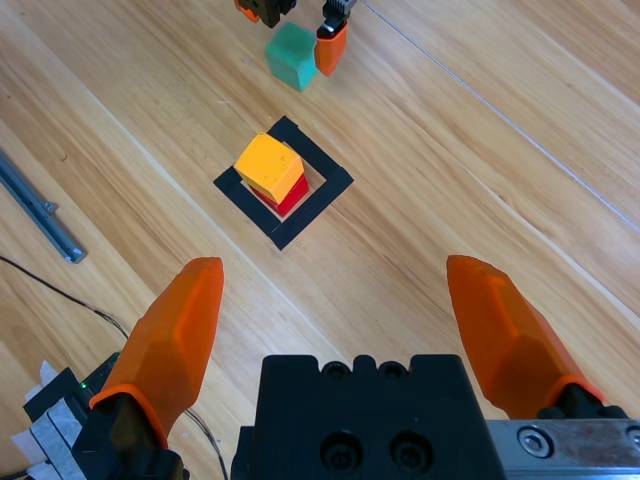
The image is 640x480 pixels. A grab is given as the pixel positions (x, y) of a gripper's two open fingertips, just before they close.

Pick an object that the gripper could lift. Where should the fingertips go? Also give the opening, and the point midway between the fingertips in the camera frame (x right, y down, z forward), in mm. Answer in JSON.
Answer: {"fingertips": [[243, 201], [304, 149]], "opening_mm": 71, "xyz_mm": [-41, -65, 348]}

